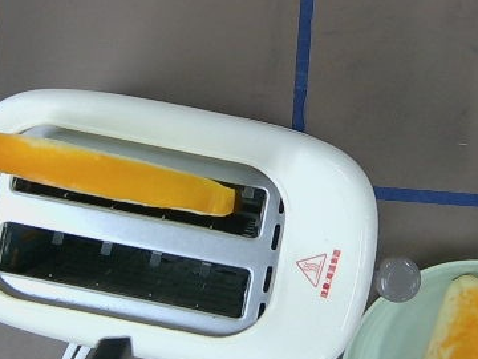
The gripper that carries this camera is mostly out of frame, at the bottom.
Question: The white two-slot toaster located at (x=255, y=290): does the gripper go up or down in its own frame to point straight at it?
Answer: down

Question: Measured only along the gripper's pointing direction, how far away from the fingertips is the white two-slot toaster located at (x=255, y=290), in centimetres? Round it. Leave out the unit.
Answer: 15

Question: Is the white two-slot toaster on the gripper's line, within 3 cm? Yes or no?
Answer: No.

